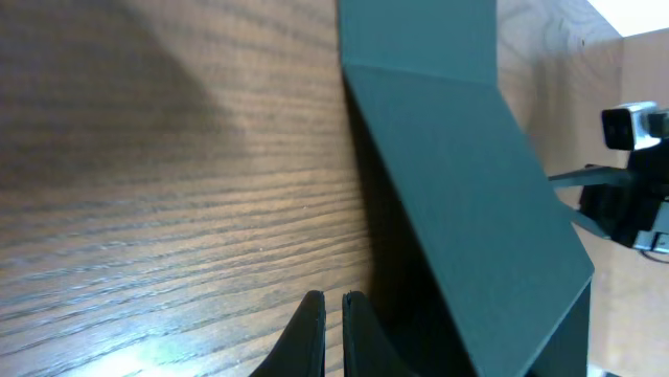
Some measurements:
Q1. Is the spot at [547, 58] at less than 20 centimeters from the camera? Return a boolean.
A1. false

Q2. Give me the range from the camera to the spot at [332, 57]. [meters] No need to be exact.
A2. Roughly 0.19 meters from the viewpoint.

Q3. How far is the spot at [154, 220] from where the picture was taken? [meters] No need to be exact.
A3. 0.13 meters.

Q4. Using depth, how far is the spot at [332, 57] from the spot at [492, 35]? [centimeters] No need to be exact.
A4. Straight line: 21 centimeters.

